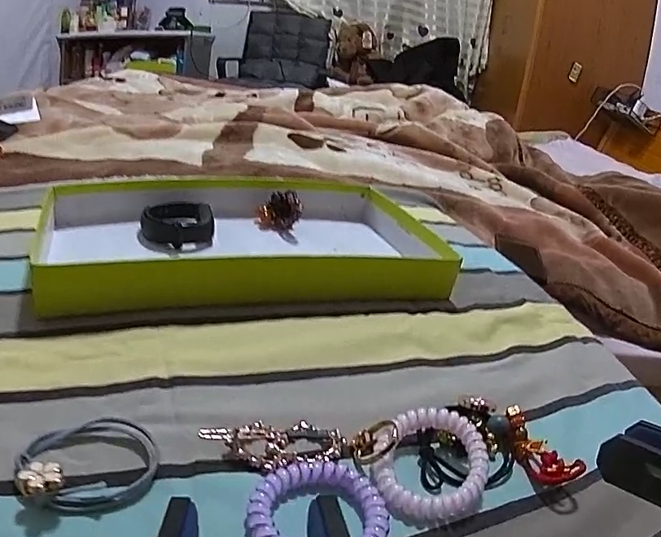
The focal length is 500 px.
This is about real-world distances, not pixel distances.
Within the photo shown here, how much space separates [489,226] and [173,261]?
0.66m

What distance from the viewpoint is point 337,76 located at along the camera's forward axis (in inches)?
100.21

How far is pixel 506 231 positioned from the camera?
32.00 inches

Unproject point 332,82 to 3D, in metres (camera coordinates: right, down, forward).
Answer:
(0.037, -0.938, 2.405)

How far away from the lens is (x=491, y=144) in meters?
1.37

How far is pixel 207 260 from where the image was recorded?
268mm

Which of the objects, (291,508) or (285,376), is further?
(285,376)

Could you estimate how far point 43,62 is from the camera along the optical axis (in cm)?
210.9

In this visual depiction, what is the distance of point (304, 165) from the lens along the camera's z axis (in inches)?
35.16

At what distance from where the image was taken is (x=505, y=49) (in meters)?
2.15

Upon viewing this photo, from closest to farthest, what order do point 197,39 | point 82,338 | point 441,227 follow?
point 82,338 < point 441,227 < point 197,39

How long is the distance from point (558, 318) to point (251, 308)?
0.797 feet

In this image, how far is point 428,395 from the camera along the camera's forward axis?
0.823ft

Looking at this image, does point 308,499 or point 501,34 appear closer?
point 308,499

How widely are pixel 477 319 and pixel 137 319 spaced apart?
222mm

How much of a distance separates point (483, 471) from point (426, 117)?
4.509 ft

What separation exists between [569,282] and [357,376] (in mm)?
532

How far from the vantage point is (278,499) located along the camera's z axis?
17.2 centimetres

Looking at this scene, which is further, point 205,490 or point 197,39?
point 197,39

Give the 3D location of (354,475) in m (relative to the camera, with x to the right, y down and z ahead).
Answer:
(0.011, 0.079, 0.183)

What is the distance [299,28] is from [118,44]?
95.8cm

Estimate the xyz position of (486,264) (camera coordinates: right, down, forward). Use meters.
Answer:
(0.139, -0.008, 0.434)

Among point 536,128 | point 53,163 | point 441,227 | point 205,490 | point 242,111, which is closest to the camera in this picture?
point 205,490
